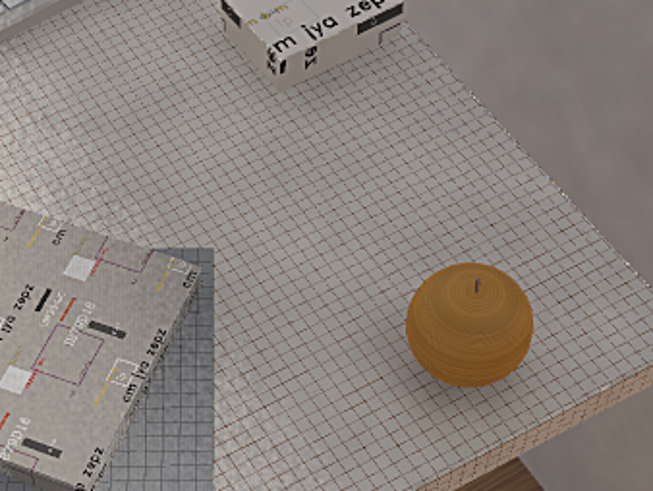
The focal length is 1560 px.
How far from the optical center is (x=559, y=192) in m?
0.961

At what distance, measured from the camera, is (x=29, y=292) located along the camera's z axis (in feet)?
2.877

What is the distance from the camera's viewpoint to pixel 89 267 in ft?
2.919

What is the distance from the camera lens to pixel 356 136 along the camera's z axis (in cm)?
98.3
